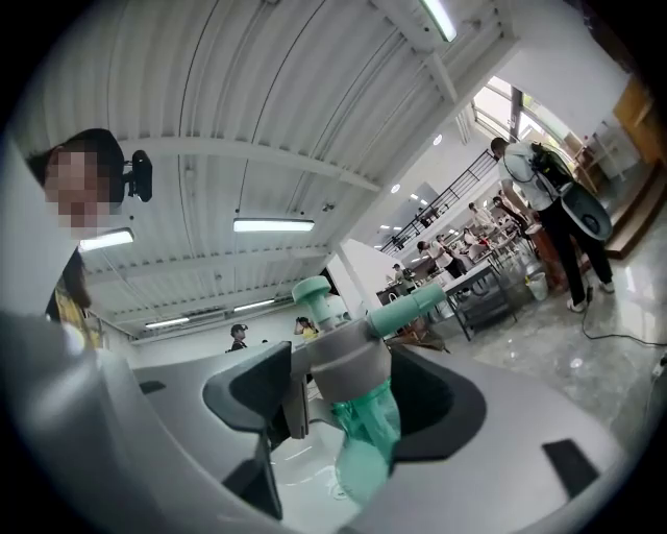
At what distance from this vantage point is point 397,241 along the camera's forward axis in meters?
7.313

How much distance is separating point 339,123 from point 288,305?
5028 millimetres

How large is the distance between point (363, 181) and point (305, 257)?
2.097 meters

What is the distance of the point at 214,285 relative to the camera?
317.1 centimetres

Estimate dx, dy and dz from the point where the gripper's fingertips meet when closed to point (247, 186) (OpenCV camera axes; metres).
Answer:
(-1.125, -1.084, 1.630)

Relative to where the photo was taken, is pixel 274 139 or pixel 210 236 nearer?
pixel 274 139

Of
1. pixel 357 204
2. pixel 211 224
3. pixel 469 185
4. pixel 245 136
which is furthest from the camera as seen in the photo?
pixel 469 185

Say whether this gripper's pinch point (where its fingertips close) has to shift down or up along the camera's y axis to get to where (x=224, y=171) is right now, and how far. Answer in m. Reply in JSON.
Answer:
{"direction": "up", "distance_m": 1.139}

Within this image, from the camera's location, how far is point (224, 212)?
1.870 m

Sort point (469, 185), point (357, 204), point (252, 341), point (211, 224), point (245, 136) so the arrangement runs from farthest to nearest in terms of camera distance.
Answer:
point (469, 185) > point (252, 341) > point (357, 204) > point (211, 224) > point (245, 136)

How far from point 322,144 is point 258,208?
4.146 ft

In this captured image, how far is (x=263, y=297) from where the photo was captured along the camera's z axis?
459.0cm

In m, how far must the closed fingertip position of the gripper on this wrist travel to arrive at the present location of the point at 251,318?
5.496

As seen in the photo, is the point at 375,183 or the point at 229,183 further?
the point at 375,183

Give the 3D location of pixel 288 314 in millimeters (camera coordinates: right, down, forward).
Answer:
(-1599, 1621, 5049)

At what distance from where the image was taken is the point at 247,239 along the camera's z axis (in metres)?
2.564

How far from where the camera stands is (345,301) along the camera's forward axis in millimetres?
4193

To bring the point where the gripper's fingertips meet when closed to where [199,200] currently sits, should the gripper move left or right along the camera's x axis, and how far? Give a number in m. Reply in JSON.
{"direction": "left", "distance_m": 1.695}

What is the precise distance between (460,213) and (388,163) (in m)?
5.789

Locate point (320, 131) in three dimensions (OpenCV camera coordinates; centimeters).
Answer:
(-18.2, -161.4, 154.3)

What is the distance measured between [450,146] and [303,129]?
8134mm

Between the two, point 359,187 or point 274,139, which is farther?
point 359,187

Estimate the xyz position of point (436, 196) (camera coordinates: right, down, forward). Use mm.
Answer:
(5002, -3477, 6671)

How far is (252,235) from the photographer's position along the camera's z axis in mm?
2549

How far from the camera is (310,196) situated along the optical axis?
2.419 metres

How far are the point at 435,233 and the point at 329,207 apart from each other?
668.6cm

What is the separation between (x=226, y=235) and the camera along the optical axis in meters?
2.231
